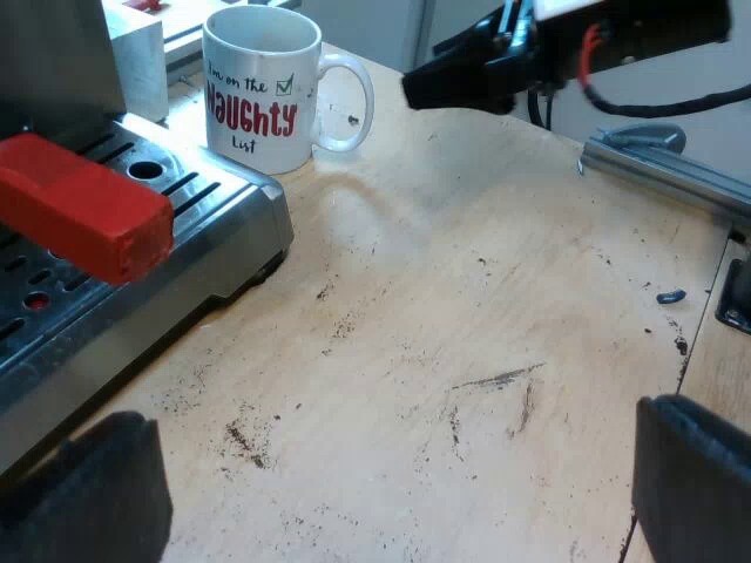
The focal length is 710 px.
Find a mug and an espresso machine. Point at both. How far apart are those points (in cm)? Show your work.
Mug: pixel (261, 88), depth ≈ 48.4 cm
Espresso machine: pixel (47, 60), depth ≈ 39.2 cm
Difference across the image ≈ 10.1 cm
Depth difference = 48.4 - 39.2 = 9.2 cm
Total distance = sqrt(difference across the image^2 + depth difference^2) = sqrt(10.1^2 + 9.2^2) = 13.7 cm
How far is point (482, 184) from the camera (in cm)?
56.6
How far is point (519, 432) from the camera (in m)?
0.384
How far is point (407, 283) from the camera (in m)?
0.461
